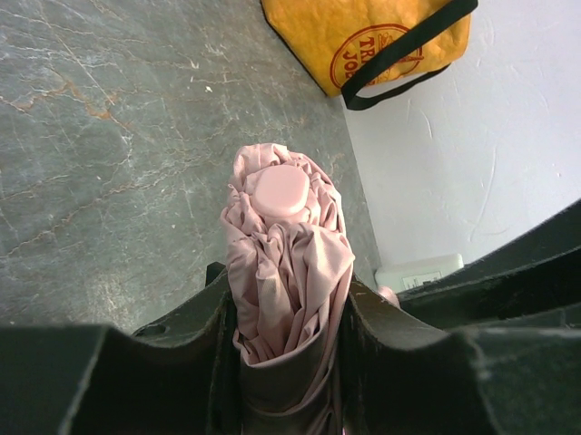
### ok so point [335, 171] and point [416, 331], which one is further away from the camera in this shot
point [335, 171]

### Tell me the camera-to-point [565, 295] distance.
approx. 6.1 in

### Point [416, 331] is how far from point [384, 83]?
approx. 26.9 in

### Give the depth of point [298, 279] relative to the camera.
approx. 3.6 in

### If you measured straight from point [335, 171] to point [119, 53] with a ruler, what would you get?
approx. 17.1 in

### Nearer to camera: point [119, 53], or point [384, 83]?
point [119, 53]

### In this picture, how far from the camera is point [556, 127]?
approx. 26.3 in

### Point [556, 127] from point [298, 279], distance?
approx. 30.9 in

